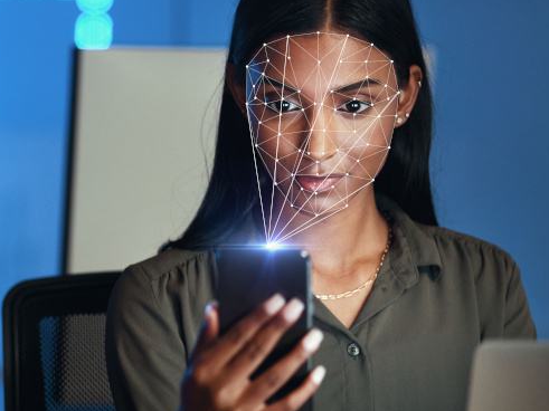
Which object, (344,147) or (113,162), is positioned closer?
(344,147)

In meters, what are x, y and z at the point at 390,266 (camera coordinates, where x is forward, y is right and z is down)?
(1.44, 0.14, 0.07)

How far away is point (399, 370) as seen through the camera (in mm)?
1376

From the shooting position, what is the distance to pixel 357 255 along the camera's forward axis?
1460mm

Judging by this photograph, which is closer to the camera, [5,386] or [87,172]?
[5,386]

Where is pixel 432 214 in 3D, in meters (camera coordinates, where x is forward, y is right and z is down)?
(1.55, 0.21, 0.01)

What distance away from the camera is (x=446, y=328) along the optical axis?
1.42 m

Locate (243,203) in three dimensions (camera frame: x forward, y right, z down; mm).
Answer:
(1432, -38, -2)

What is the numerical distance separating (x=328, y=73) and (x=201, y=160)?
3.71ft

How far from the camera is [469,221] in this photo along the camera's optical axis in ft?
14.3

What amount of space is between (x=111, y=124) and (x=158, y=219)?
0.71 feet

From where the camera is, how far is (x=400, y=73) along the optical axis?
1.39 metres

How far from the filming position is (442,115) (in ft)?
14.0

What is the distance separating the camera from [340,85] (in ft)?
4.15

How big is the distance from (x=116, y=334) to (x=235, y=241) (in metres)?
0.20

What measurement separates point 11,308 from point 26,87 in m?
2.93

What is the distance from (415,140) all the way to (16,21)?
3021mm

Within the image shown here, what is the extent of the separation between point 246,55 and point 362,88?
151 mm

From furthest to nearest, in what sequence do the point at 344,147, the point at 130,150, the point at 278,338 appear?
1. the point at 130,150
2. the point at 344,147
3. the point at 278,338

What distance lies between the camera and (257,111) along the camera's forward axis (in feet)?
4.30

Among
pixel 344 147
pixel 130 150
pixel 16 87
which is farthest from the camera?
pixel 16 87

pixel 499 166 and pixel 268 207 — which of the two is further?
pixel 499 166

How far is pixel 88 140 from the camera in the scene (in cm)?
239
